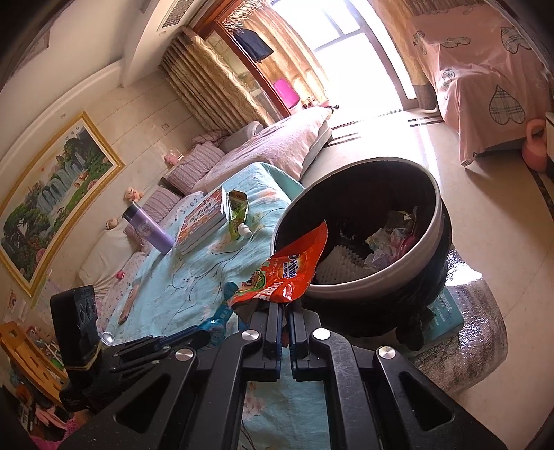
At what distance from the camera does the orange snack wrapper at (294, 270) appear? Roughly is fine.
approx. 12 cm
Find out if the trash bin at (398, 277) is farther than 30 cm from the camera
no
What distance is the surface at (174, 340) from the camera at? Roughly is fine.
approx. 17 cm
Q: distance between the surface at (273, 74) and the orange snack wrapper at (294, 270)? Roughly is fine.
approx. 382 cm
